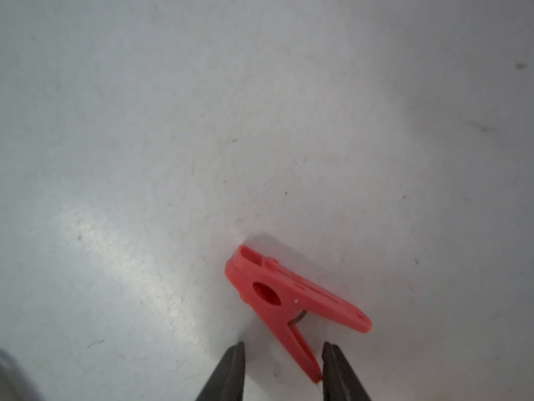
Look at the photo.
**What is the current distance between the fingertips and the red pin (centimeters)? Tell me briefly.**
Distance from the fingertips to the red pin: 3.0 cm.

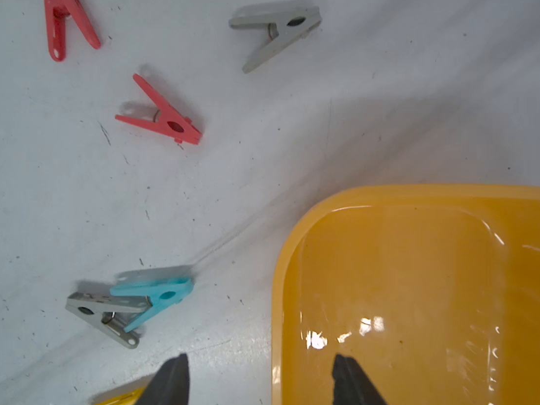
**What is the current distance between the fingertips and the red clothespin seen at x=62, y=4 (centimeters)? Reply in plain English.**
Distance from the fingertips to the red clothespin seen at x=62, y=4: 23.0 cm.

